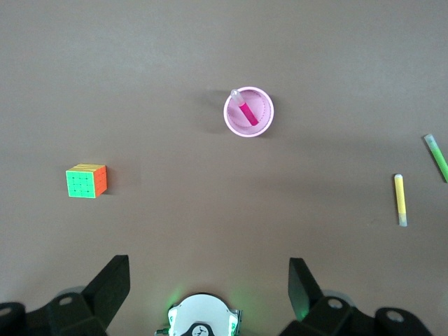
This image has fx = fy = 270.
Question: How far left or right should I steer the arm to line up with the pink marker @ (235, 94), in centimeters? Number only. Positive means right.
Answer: +2.6

